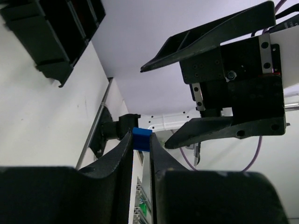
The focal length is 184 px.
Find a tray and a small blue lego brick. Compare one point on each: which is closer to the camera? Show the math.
Tray: at (51, 28), depth ≈ 33.0 cm
Small blue lego brick: at (141, 139), depth ≈ 14.2 cm
Depths: 14.2 < 33.0
Closer: small blue lego brick
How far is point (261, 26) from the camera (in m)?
0.154
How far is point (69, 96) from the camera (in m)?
0.496
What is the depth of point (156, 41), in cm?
71.6
